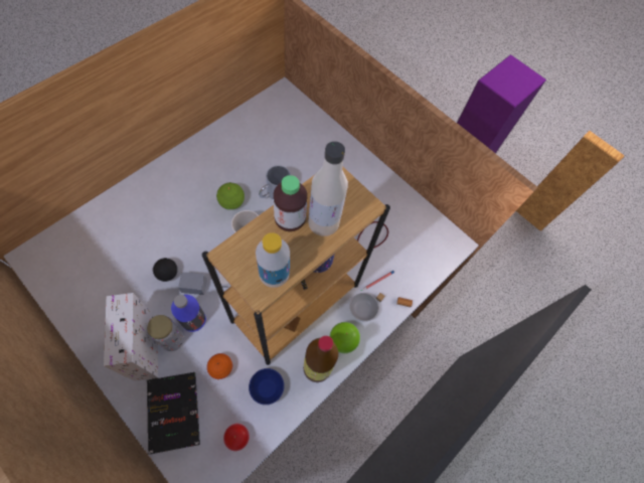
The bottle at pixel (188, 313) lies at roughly 43.6 inches from the camera.
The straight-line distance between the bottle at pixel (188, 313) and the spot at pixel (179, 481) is 15.5 inches.
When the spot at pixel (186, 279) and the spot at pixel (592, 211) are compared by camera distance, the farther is the spot at pixel (592, 211).
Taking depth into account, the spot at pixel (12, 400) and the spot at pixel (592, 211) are 104.3 inches apart.
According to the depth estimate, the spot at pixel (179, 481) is 42.1 inches from the camera.
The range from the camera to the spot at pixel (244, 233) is 33.5 inches.
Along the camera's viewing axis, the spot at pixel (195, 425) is 43.7 inches out.
